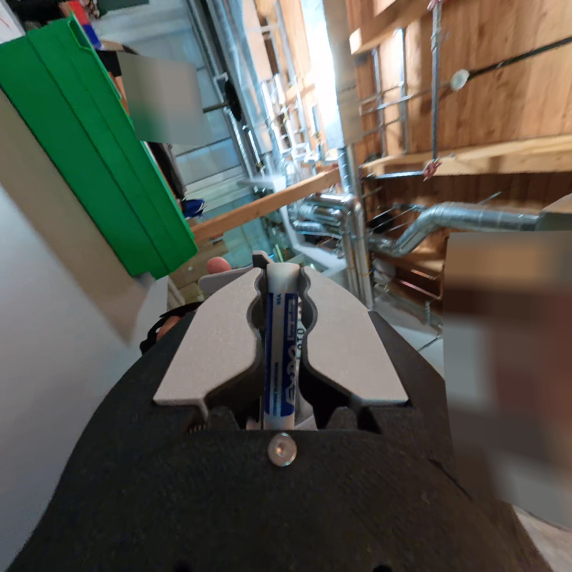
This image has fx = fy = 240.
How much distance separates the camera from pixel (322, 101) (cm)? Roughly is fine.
~251 centimeters
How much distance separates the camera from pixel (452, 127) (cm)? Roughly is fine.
~233 centimeters
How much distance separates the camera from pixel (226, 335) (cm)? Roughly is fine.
~8 centimeters
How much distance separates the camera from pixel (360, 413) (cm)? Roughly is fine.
~6 centimeters
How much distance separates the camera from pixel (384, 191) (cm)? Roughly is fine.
~342 centimeters
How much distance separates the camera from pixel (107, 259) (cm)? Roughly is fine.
~30 centimeters
